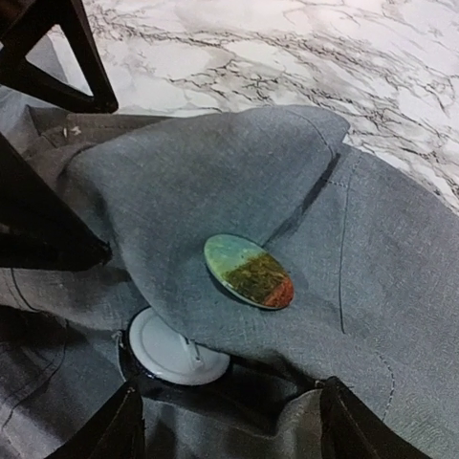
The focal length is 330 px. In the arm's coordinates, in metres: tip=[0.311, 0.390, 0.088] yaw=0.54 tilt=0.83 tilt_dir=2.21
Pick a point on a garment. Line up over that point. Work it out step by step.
Garment: pixel (407, 310)
Spot straight below the gripper: (238, 388)
Error right in the picture ≈ 0.086 m
Error up in the picture ≈ 0.029 m
Picture right, in the arm's axes = (cos(yaw), sin(yaw)) = (cos(0.54), sin(0.54)) = (0.858, 0.514)
Picture up, in the arm's axes = (-sin(yaw), cos(yaw)) = (-0.514, 0.858)
Move = error right × picture right + error up × picture up = 0.086 × (0.858, 0.514) + 0.029 × (-0.514, 0.858) = (0.059, 0.069) m
Goal = tip + move = (0.311, 0.390) + (0.059, 0.069) = (0.370, 0.459) m
Distance to move = √(0.059² + 0.069²) = 0.091 m
Lined up to begin with (within 0.02 m)? 0.091 ≥ 0.02, so no
